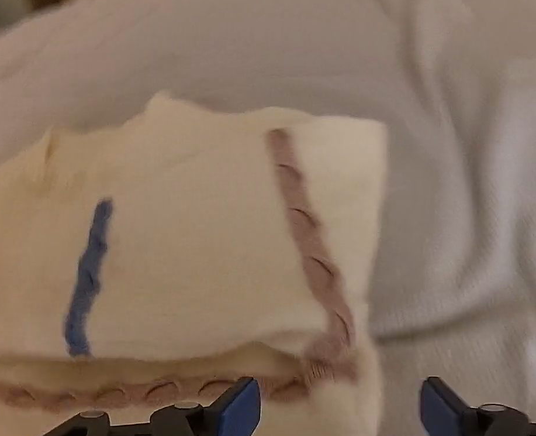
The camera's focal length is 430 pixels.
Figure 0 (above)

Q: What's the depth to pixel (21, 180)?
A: Seen from the camera, pixel (21, 180) lies at a depth of 31.5 cm.
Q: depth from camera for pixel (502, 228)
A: The distance from the camera to pixel (502, 228) comes out to 18.5 cm.
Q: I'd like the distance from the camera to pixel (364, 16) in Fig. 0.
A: From the lens, pixel (364, 16) in Fig. 0 is about 38.1 cm away.
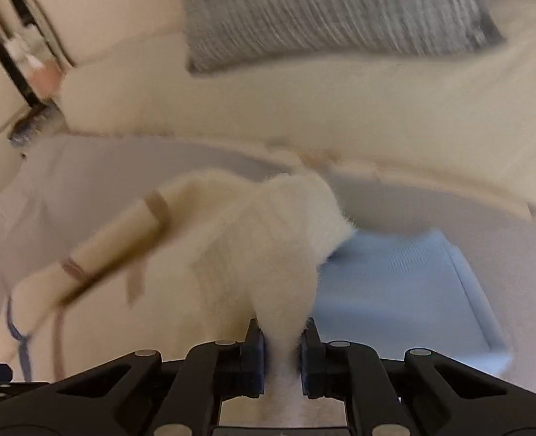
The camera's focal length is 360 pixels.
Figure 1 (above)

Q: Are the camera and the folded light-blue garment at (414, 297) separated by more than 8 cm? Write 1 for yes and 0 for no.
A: 1
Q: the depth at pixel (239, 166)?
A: The z-distance from the camera to pixel (239, 166) is 40.3 cm.
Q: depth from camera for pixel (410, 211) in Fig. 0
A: In camera coordinates, pixel (410, 211) in Fig. 0 has a depth of 20.4 cm.
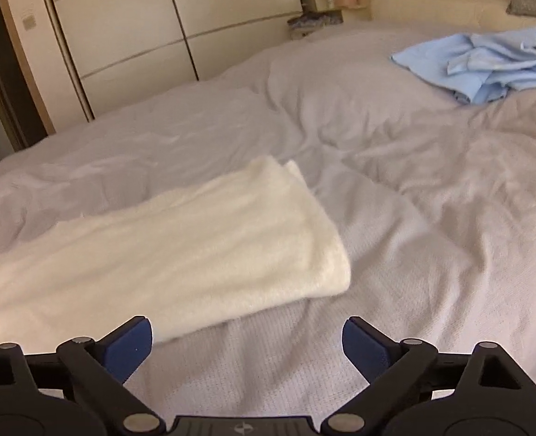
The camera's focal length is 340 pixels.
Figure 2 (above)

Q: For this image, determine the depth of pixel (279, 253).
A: The distance from the camera to pixel (279, 253) comes out to 31.0 cm.
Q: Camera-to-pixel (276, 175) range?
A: Pixel (276, 175) is at a depth of 43.4 cm.
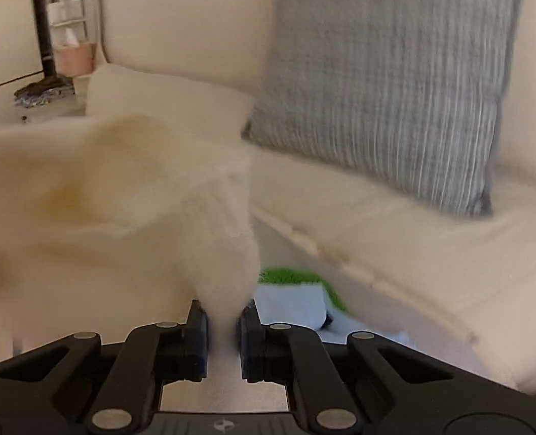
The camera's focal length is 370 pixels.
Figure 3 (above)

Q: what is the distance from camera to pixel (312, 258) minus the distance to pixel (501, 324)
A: Measured from the camera, pixel (312, 258) sits behind pixel (501, 324) by 10.9 cm.
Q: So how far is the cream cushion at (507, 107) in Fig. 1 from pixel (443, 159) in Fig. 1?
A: The 3D distance between the cream cushion at (507, 107) in Fig. 1 and pixel (443, 159) in Fig. 1 comes to 7.6 cm.
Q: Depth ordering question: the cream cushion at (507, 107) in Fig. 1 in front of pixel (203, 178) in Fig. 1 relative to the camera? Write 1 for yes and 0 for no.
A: 1
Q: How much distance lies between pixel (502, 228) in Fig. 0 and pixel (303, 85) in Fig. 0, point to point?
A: The vector from pixel (502, 228) in Fig. 0 to pixel (303, 85) in Fig. 0 has a length of 18.2 cm.
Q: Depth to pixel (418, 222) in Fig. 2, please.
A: The distance from the camera to pixel (418, 222) in Fig. 2 comes out to 33.0 cm.
